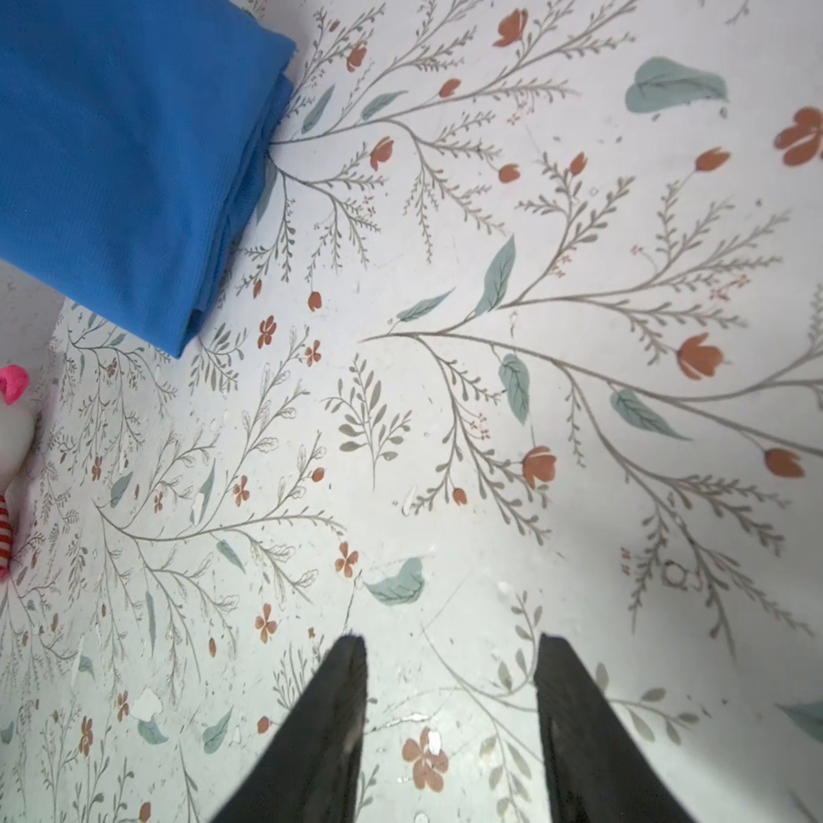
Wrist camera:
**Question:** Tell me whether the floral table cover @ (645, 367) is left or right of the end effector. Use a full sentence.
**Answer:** Compared with the jaws, the floral table cover @ (645, 367) is off to the right.

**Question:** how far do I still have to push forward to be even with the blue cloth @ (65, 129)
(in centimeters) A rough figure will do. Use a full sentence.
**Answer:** The approach depth from the fingertips to the blue cloth @ (65, 129) is about 20 cm.

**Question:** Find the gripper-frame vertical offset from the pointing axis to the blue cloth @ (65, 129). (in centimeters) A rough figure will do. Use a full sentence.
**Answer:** The TCP, moving up or down in the end effector's frame to center on the blue cloth @ (65, 129), needs to go 10 cm up.

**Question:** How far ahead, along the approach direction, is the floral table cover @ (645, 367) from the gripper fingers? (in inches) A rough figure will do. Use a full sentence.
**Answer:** The fingertips would draw level with the floral table cover @ (645, 367) after a forward move of 2 in.

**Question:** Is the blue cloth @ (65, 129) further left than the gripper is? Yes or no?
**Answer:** yes

